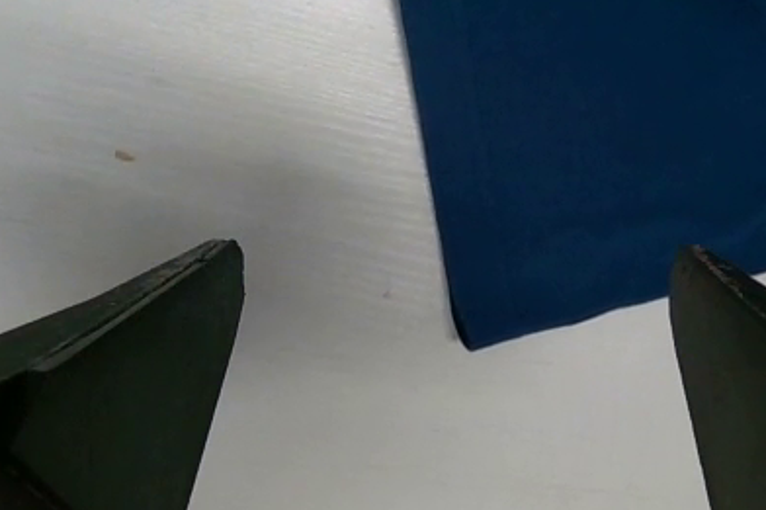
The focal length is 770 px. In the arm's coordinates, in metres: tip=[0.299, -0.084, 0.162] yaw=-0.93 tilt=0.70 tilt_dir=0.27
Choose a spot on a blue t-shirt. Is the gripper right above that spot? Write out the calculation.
Blue t-shirt: pixel (692, 71)
Going straight down, the gripper lands at: (351, 127)
Error right in the image ~ 0.138 m
Error up in the image ~ 0.018 m
Image right, in the arm's axes = (cos(yaw), sin(yaw)) = (cos(-0.93), sin(-0.93)) = (0.598, -0.802)
Image up, in the arm's axes = (-sin(yaw), cos(yaw)) = (0.802, 0.598)
Move = error right * image right + error up * image up = 0.138 * (0.598, -0.802) + 0.018 * (0.802, 0.598) = (0.097, -0.100) m
New position = tip + move = (0.299, -0.084) + (0.097, -0.100) = (0.396, -0.184) m
Length of the move = sqrt(0.097**2 + (-0.100)**2) = 0.139 m
Lined up (within 0.02 m)? 0.139 >= 0.02, so no
